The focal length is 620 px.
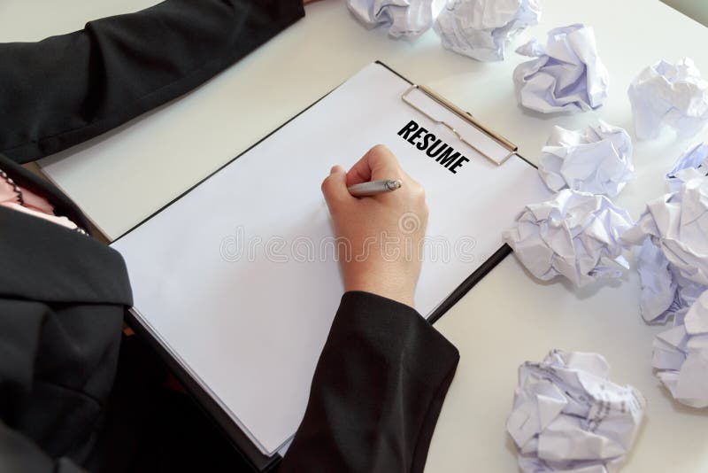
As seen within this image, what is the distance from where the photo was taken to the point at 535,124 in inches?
27.8

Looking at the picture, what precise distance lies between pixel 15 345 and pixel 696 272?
1.81ft

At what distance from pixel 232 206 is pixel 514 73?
0.35m

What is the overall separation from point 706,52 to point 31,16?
0.84 meters

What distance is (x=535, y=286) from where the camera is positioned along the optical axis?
1.98ft

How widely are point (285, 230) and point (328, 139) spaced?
0.41 feet

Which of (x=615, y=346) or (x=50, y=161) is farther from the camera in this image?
(x=50, y=161)

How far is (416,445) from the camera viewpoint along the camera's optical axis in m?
0.53

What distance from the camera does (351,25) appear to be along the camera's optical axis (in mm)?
794

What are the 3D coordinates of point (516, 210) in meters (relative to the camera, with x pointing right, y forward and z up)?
(0.17, 0.63, 0.03)

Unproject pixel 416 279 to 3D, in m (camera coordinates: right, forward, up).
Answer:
(0.06, 0.59, -0.04)

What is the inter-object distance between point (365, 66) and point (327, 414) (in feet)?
1.40

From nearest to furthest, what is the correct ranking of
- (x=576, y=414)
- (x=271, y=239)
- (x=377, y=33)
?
(x=576, y=414) → (x=271, y=239) → (x=377, y=33)

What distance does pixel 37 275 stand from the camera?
491 mm

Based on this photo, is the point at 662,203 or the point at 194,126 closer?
the point at 662,203

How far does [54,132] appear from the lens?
0.68 m

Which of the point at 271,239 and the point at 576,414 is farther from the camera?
the point at 271,239

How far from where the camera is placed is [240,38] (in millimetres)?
755

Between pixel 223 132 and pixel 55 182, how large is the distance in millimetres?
191

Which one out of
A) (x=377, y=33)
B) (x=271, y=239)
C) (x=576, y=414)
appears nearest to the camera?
(x=576, y=414)

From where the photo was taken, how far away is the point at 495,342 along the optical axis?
57cm

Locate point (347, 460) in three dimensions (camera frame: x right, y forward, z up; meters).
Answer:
(-0.01, 0.49, -0.18)

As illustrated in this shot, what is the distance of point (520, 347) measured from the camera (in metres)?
0.57
